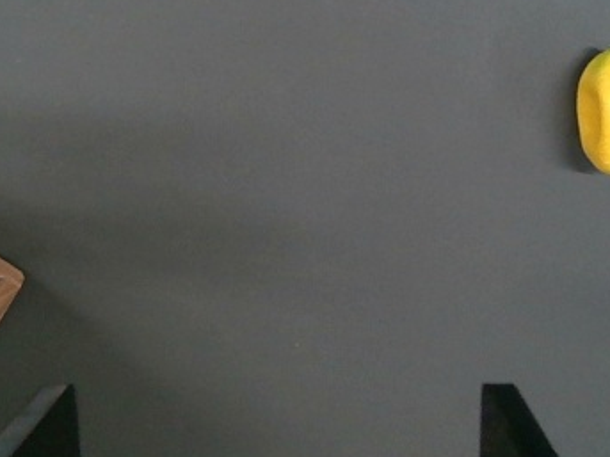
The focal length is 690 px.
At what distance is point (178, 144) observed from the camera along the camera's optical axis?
0.495 m

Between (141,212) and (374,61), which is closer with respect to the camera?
(374,61)

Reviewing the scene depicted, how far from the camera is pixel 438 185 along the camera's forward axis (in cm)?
50.0

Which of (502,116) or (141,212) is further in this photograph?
(141,212)

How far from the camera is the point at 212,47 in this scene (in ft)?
1.528

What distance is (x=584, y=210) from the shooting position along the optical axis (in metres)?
0.502

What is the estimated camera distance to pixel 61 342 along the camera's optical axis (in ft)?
1.855

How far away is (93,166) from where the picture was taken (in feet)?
1.654

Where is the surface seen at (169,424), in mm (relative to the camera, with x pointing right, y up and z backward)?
(-113, -162, -592)

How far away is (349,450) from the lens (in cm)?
59.5

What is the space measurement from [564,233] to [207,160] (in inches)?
10.65

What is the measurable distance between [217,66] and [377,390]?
0.289m

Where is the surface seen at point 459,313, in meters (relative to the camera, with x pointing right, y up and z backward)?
(0.120, -0.065, -0.540)

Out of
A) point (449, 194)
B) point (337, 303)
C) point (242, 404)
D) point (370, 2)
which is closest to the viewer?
point (370, 2)

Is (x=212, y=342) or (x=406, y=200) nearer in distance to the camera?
(x=406, y=200)

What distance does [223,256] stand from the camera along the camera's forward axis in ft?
1.736

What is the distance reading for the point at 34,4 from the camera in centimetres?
45.9

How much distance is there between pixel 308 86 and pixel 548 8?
171 mm

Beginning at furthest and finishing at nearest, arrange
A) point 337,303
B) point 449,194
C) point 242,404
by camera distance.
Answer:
point 242,404 > point 337,303 > point 449,194

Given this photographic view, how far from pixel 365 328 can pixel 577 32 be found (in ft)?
0.883

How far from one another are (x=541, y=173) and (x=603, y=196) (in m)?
0.050

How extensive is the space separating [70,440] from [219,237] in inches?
14.96

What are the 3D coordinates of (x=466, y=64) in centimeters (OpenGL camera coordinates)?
(11.2, 11.3, -46.4)
